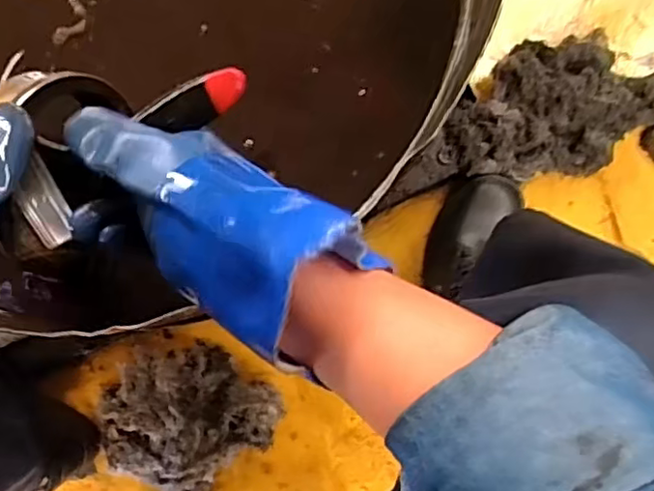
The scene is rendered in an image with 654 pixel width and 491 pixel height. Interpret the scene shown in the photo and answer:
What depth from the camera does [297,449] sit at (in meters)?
0.73

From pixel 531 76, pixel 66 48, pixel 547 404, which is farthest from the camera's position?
pixel 531 76

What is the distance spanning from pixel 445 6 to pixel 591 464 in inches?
13.52

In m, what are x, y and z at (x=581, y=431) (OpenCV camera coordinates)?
(0.094, 0.071, 0.244)

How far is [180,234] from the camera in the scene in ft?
1.04

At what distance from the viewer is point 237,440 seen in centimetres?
68.9

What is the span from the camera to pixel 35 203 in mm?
381

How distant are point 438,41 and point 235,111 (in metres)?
0.15

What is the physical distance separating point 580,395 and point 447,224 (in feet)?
1.61

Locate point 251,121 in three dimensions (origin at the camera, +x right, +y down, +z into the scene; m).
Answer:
(-0.057, -0.088, 0.467)

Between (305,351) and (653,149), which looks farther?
(653,149)

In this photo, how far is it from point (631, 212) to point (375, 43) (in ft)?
1.39

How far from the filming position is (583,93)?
2.374 ft

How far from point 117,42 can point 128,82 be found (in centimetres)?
3.0

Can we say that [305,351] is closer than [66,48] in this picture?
Yes

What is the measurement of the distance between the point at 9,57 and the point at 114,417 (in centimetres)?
41.1

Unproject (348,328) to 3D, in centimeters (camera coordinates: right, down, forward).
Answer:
(0.9, 3.9, 29.3)

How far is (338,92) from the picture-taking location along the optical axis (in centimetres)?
47.0

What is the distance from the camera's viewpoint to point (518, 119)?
2.414 feet

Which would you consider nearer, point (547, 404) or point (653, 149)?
point (547, 404)

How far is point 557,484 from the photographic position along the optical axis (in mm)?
239

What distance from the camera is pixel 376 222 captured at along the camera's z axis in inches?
29.90

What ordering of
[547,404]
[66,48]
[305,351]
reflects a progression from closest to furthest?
[547,404] < [305,351] < [66,48]
